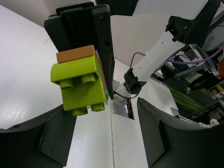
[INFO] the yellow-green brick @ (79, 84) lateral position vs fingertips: Left by 0.019 m
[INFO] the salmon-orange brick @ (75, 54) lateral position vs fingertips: Left by 0.023 m
